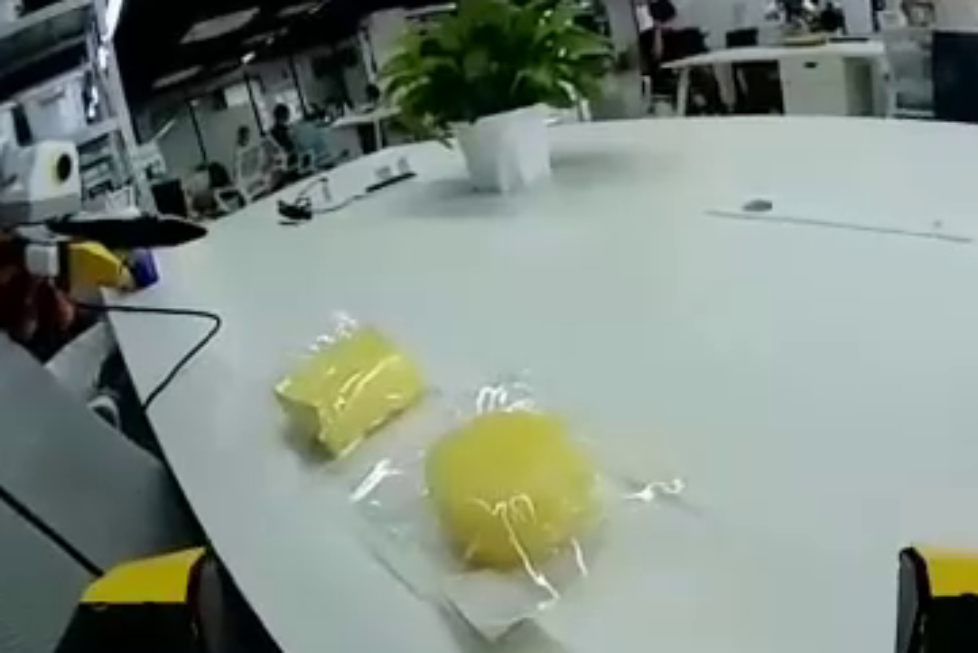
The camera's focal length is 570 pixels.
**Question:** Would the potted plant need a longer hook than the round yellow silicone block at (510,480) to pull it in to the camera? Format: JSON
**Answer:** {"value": "yes"}

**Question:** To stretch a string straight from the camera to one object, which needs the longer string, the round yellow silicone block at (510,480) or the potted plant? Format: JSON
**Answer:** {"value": "the potted plant"}

